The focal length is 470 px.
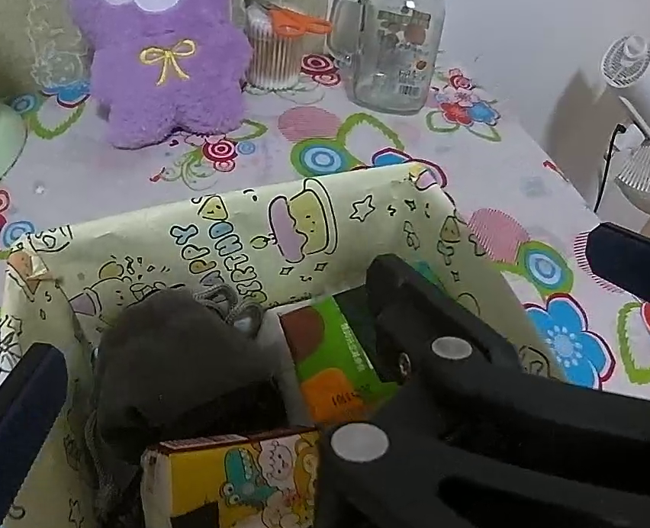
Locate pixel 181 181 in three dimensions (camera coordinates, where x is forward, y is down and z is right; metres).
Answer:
(0.340, -0.062, -0.108)

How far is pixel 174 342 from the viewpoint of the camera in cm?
17.6

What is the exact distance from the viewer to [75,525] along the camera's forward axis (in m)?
0.134

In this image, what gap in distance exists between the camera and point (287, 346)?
0.642 feet

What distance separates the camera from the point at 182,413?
0.163m

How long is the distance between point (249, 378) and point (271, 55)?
0.329 metres

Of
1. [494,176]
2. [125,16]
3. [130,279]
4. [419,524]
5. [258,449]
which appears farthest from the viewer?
[494,176]

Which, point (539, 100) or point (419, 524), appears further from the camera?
point (539, 100)

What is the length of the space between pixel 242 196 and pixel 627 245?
154 mm

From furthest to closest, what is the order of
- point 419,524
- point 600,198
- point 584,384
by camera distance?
point 600,198 > point 584,384 > point 419,524

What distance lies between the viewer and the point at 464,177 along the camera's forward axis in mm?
380

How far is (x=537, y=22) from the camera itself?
564 mm

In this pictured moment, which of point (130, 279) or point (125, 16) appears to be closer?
point (130, 279)

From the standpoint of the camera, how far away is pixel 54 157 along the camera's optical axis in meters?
0.344

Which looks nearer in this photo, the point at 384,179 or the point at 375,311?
the point at 375,311

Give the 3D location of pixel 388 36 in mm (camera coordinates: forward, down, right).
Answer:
(369, -193, 61)

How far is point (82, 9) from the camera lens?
0.305 meters

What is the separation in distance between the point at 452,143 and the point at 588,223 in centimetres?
14.5

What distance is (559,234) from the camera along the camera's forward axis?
351 millimetres

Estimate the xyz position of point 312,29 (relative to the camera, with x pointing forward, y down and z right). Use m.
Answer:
(0.362, -0.197, -0.005)

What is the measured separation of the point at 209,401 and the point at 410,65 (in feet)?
1.097

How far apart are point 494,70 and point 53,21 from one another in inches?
22.67
